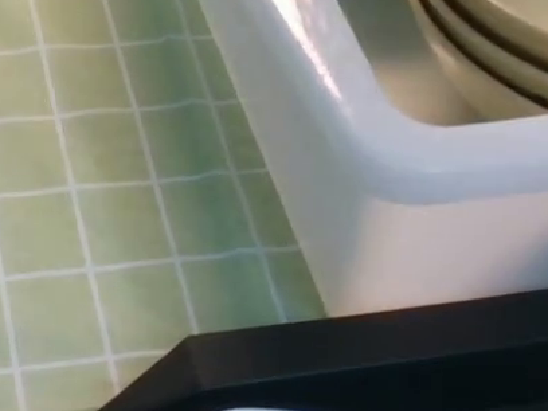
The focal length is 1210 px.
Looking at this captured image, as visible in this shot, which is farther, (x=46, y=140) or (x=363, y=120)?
(x=46, y=140)

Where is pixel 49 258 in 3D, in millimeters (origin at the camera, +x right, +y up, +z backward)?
(-94, -22, -505)

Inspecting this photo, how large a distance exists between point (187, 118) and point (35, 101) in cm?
7.1

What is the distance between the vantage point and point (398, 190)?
14.98 inches

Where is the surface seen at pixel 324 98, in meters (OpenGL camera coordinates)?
(0.016, 0.034, -0.394)

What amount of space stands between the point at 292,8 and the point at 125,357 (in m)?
0.16

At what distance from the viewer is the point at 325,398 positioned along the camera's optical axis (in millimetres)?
446

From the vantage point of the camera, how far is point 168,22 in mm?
607

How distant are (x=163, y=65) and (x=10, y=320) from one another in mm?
164

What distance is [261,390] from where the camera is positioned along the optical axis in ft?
1.43

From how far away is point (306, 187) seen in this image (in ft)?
1.63

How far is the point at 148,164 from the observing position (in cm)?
54.6

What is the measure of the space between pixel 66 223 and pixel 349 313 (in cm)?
13.0

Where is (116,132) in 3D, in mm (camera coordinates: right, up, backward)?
(-72, 34, -556)

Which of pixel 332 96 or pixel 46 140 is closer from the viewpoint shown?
pixel 332 96

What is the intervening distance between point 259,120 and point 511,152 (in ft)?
0.61

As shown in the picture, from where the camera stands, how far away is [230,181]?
1.793 ft

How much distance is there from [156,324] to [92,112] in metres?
0.12

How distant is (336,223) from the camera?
471mm

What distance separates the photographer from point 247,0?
0.44m
